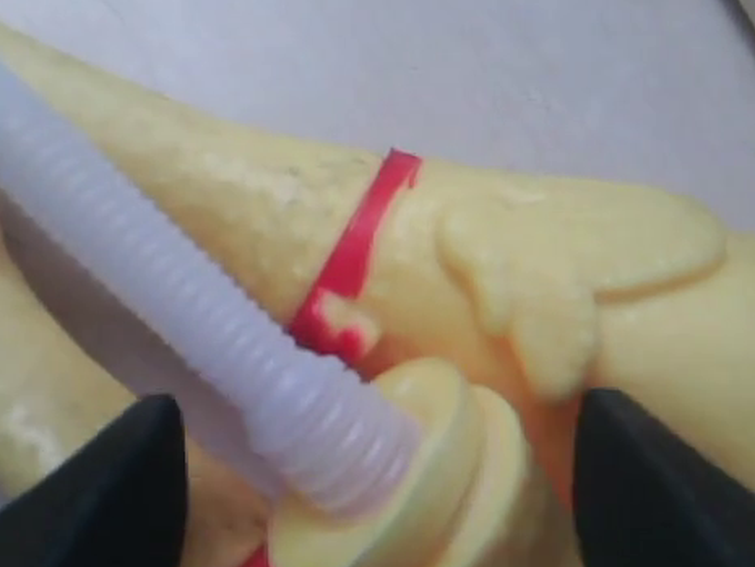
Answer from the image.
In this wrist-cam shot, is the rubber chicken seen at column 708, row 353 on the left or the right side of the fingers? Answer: It's right for the rubber chicken seen at column 708, row 353.
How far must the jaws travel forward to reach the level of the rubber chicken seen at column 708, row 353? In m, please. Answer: That'd be 0.009 metres.
